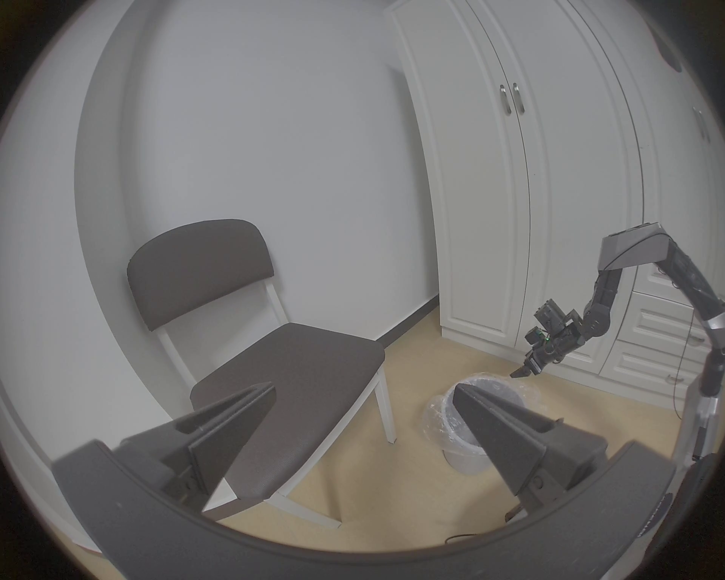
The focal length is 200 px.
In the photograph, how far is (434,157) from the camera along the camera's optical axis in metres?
0.682

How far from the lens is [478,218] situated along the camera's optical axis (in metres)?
0.657

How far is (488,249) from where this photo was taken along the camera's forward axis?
0.674 m

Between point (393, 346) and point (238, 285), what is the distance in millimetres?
854

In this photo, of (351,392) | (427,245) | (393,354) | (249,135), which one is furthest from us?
(427,245)

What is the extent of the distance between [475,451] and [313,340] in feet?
1.531

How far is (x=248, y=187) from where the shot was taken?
51.8cm

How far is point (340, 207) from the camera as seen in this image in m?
0.746

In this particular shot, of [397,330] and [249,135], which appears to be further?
[397,330]

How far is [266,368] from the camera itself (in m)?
0.405

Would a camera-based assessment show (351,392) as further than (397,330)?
No

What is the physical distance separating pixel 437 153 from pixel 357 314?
782 millimetres

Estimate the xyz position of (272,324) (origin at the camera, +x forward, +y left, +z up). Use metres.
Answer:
(0.647, 0.317, -0.120)

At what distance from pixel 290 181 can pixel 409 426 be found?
38.17 inches

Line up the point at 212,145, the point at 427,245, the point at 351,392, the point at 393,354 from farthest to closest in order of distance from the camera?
the point at 427,245 > the point at 393,354 > the point at 212,145 > the point at 351,392

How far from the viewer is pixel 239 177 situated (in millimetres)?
493

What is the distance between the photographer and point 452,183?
0.677 meters

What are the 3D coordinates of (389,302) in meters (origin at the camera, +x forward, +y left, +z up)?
(1.033, -0.142, -0.062)

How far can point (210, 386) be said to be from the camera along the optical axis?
1.183ft

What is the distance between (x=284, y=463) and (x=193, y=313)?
507 mm

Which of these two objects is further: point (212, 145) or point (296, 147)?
point (296, 147)

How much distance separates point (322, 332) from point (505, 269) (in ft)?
2.291

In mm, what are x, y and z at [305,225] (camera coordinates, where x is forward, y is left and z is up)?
(669, 206, 233)
